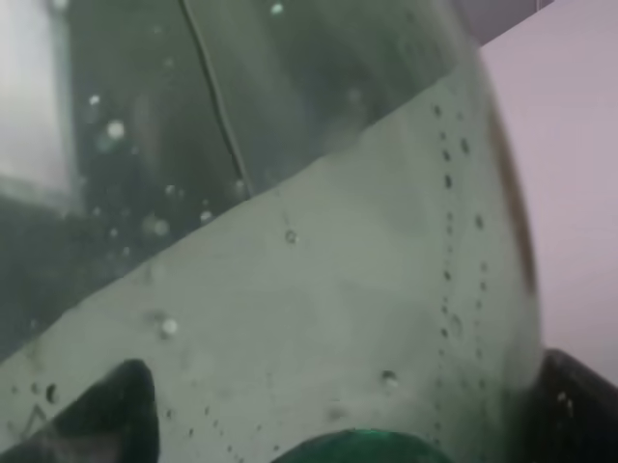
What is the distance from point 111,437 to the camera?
0.099m

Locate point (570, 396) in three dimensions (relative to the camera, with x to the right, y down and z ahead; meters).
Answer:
(0.043, 0.028, 0.101)

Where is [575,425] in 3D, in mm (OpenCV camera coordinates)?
(44, 32, 99)

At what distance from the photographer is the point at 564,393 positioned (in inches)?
4.02

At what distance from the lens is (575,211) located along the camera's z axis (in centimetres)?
29.2

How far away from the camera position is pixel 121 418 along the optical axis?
10.3 centimetres

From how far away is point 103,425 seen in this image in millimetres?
97

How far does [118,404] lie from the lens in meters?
0.102

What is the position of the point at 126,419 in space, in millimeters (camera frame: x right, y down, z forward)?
(-33, 33, 105)

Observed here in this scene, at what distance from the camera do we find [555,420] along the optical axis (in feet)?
0.346

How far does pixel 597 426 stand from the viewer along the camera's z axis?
0.093 m

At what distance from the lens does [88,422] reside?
95mm
